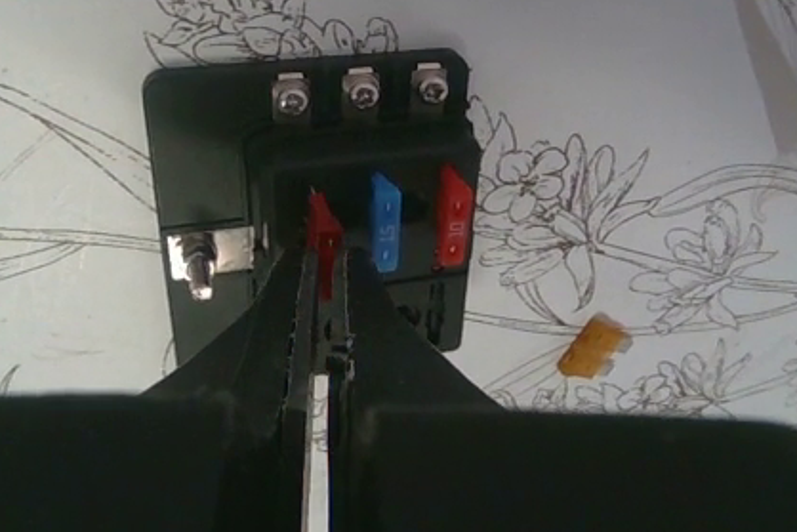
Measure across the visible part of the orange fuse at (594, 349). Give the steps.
True span ~ 2.0 cm
Edges: (573, 375), (616, 324)
Apparent span = sqrt((616 - 573)**2 + (375 - 324)**2) = 67 px
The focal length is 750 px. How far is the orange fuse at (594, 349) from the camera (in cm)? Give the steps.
Distance from the camera = focal length * true span / apparent span = 750 * 2.0 / 67 = 22.4 cm
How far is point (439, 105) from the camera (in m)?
0.17
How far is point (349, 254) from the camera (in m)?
0.13
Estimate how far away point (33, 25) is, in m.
0.14
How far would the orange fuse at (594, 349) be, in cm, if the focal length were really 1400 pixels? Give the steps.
Distance from the camera = focal length * true span / apparent span = 1400 * 2.0 / 67 = 41.8 cm
